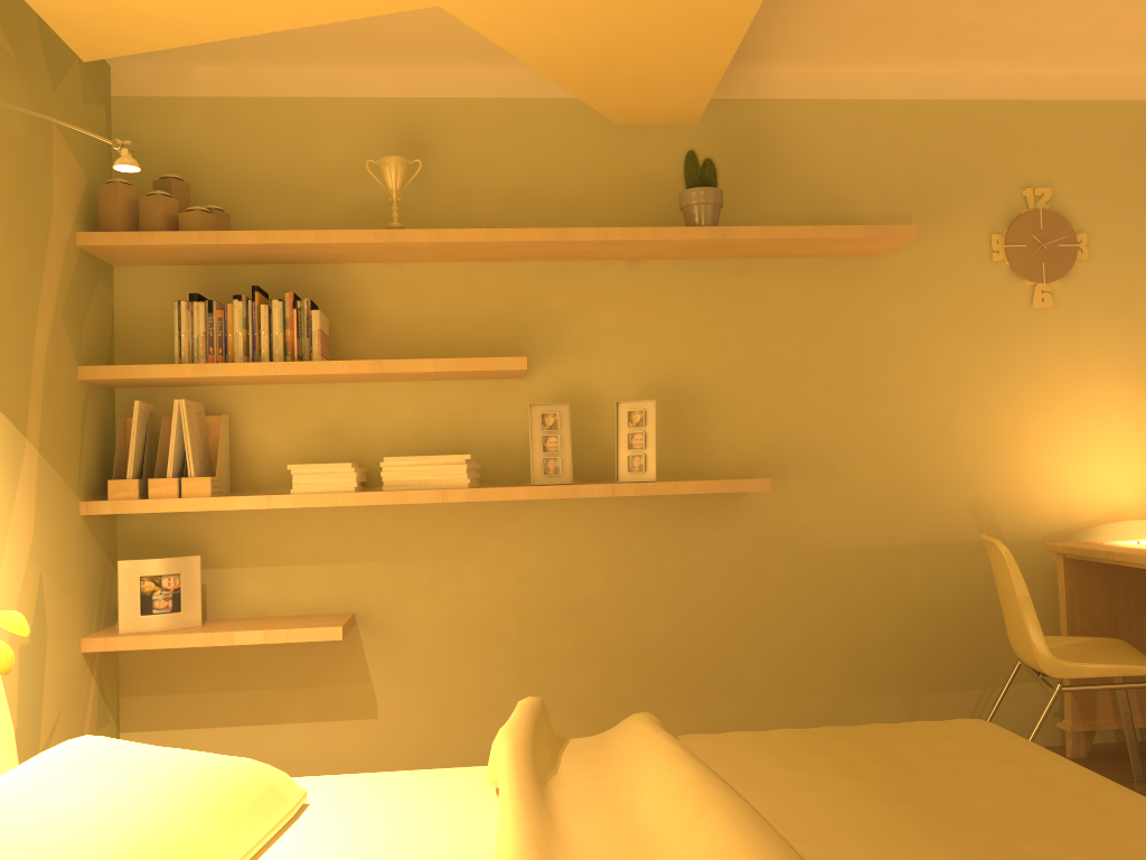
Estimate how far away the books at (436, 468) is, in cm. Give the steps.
Endpoints: (381, 468), (479, 468)
True span ≈ 31.2 cm
Span in pixels = 479 - 381 = 98 px
Focal length ≈ 990 px
Distance = focal length * true span / span in pixels = 990 * 31.2 / 98 = 315.2 cm
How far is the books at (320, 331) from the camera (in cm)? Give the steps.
Endpoints: (319, 309), (320, 360)
True span ≈ 16.1 cm
Span in pixels = sqrt((320 - 319)^2 + (360 - 309)^2) = 51 px
Distance = focal length * true span / span in pixels = 990 * 16.1 / 51 = 312.5 cm
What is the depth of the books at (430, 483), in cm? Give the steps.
Endpoints: (382, 485), (478, 482)
True span ≈ 30.8 cm
Span in pixels = sqrt((478 - 382)^2 + (485 - 482)^2) = 96 px
Distance = focal length * true span / span in pixels = 990 * 30.8 / 96 = 317.6 cm
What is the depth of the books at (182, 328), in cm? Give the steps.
Endpoints: (182, 300), (182, 363)
True span ≈ 19.8 cm
Span in pixels = 363 - 300 = 63 px
Distance = focal length * true span / span in pixels = 990 * 19.8 / 63 = 311.1 cm
